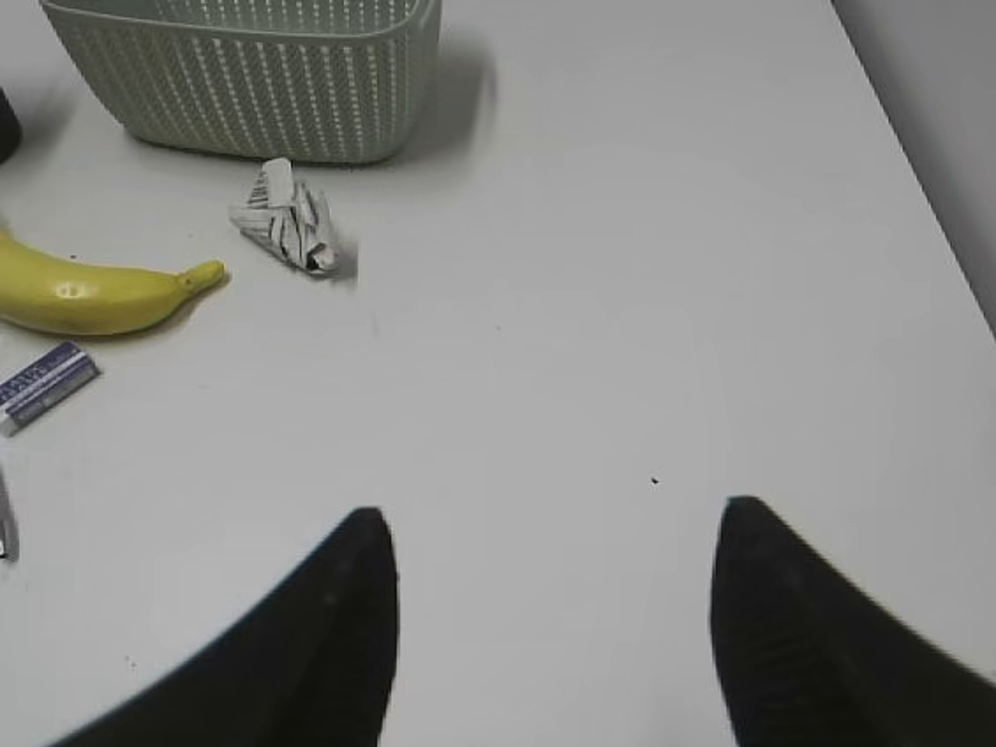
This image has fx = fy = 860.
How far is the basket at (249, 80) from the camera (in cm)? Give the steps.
True span ≈ 18.3 cm
Opposite edges: (87, 82), (429, 82)
Apparent span = 429 - 87 = 342 px
Depth = focal length · true span / apparent span = 860 · 18.3 / 342 = 46.0 cm
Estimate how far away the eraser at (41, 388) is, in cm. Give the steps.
True span ≈ 2.1 cm
Opposite edges: (27, 367), (53, 405)
Apparent span = √((53 - 27)² + (405 - 367)²) = 46 px
Depth = focal length · true span / apparent span = 860 · 2.1 / 46 = 39.3 cm
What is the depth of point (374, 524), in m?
0.109
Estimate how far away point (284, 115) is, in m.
0.470
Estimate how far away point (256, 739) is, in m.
0.068
